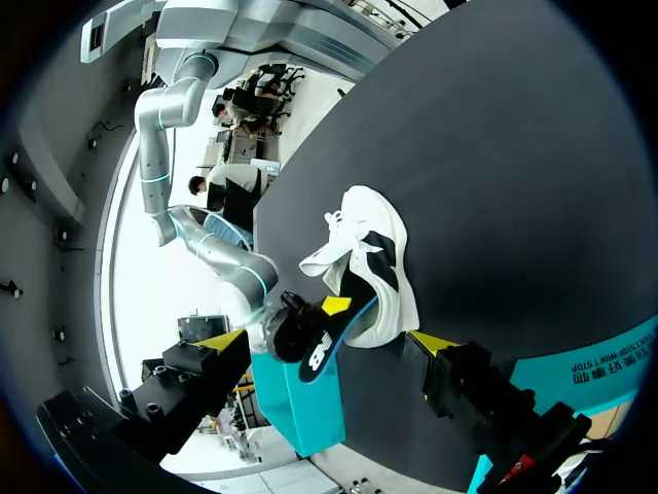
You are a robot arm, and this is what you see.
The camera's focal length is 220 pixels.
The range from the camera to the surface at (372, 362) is 400 mm.
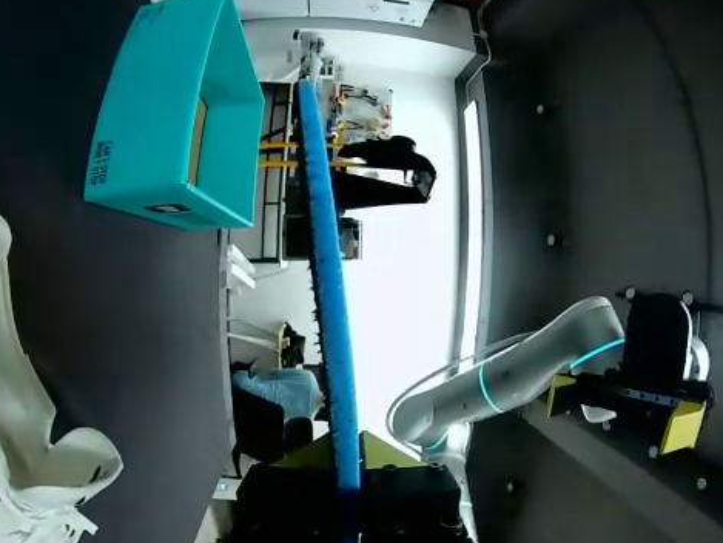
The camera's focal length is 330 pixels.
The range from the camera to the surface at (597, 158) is 2213 mm.
